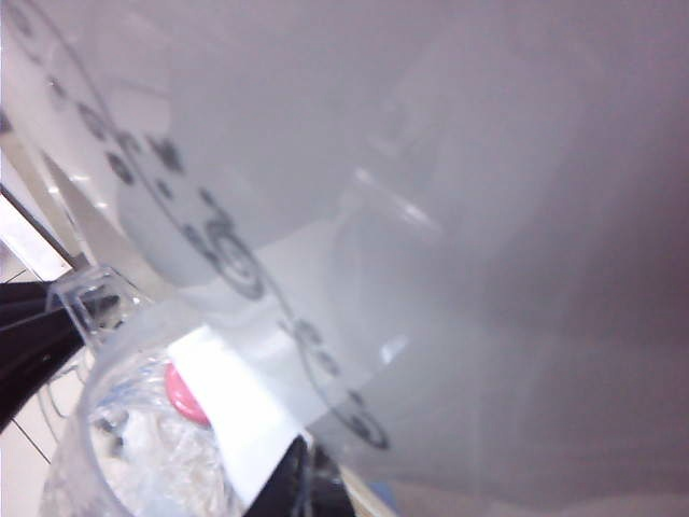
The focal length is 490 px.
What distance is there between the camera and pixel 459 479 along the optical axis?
65 millimetres

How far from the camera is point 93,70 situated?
0.064 m

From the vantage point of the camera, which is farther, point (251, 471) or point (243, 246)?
point (251, 471)

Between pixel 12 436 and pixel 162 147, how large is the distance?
59.9 centimetres

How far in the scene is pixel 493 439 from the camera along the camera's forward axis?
2.11 inches

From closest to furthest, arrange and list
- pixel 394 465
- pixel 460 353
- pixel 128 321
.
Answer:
1. pixel 460 353
2. pixel 394 465
3. pixel 128 321

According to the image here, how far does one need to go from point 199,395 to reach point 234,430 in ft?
0.039

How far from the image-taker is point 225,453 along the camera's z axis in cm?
9.8

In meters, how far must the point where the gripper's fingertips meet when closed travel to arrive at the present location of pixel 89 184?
0.068

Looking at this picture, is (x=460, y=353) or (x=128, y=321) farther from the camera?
(x=128, y=321)

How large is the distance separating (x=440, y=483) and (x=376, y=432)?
0.037 ft

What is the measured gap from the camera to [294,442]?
93 mm

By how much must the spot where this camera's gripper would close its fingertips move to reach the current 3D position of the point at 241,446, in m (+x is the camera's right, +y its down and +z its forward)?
(-0.013, 0.000, 0.002)

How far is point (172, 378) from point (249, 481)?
0.041 m

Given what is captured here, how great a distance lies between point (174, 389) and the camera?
0.409ft

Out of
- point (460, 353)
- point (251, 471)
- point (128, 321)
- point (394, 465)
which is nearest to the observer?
point (460, 353)

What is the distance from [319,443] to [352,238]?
6.0 centimetres

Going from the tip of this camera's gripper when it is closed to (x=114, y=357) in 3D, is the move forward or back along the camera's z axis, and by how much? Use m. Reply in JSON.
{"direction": "forward", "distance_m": 0.052}

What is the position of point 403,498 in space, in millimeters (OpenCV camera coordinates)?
(9, 41, 83)

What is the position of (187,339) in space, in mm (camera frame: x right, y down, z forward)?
(-38, 19, 115)

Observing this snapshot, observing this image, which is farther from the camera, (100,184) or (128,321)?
(128,321)

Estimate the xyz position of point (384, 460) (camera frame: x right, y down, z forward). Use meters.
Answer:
(0.005, 0.032, 0.077)

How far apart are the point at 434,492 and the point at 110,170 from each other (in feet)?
0.245

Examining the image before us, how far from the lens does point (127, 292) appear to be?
0.168m

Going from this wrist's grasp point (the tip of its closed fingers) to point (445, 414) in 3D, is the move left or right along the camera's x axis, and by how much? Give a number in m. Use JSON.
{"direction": "right", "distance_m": 0.020}

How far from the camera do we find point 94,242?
0.157 metres

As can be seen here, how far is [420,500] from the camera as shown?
0.259ft
